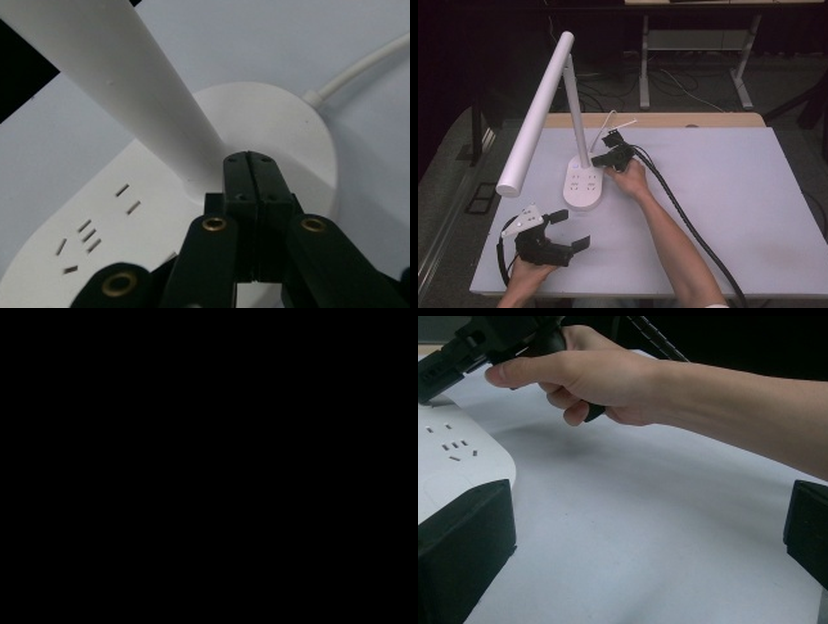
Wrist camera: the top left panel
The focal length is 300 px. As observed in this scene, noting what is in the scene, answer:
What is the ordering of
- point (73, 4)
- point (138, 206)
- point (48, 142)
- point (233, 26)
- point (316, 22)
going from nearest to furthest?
point (73, 4), point (138, 206), point (316, 22), point (233, 26), point (48, 142)

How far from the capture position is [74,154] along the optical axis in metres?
0.224

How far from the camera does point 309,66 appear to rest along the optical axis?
17.7 centimetres

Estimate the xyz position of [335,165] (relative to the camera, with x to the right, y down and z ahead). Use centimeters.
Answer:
(4.9, 0.4, 11.0)

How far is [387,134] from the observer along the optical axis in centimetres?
13.8

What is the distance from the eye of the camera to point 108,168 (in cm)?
15.7

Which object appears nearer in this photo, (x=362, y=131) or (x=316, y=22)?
(x=362, y=131)

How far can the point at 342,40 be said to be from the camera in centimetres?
17.6

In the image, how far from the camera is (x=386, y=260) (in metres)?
0.114

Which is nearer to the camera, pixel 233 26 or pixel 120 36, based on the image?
pixel 120 36

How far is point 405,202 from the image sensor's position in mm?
121

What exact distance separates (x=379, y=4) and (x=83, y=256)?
0.715 ft

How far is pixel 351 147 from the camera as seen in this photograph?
0.464 ft

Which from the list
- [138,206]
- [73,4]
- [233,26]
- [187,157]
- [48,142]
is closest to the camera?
[73,4]

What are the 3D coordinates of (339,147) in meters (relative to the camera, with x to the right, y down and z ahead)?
(0.067, -0.003, 0.144)

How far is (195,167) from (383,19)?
0.153 meters

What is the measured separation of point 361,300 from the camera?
46mm

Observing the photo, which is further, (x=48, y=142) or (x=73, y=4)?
(x=48, y=142)

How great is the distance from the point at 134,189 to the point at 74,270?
4.4cm

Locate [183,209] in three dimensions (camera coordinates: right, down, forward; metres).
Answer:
(-0.009, 0.023, 0.126)

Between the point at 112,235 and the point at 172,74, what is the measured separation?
8.6cm

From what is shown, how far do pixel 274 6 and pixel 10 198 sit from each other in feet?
0.805

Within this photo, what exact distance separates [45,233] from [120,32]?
0.417 ft
